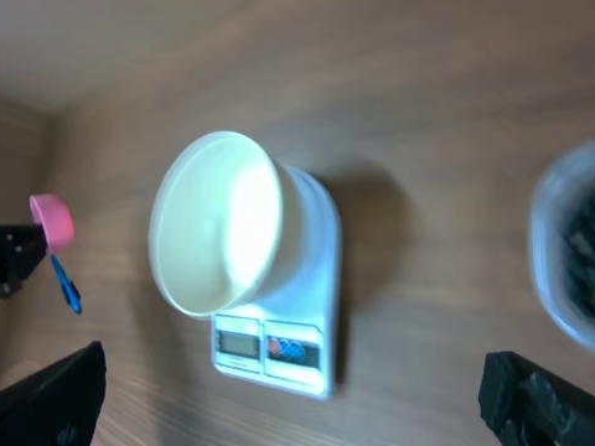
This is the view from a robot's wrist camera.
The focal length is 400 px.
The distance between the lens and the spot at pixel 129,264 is 62cm.
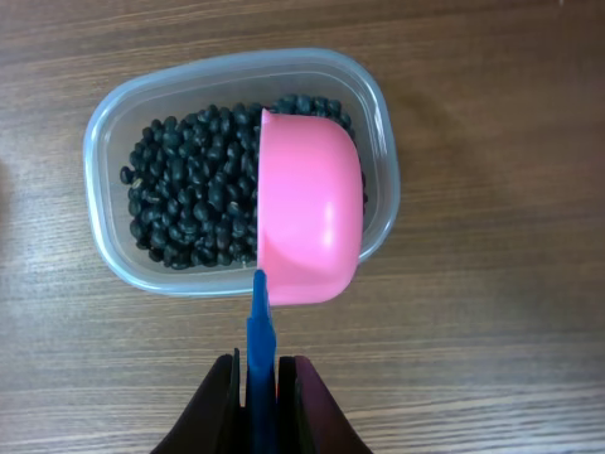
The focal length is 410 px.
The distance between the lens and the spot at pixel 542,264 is 28cm.
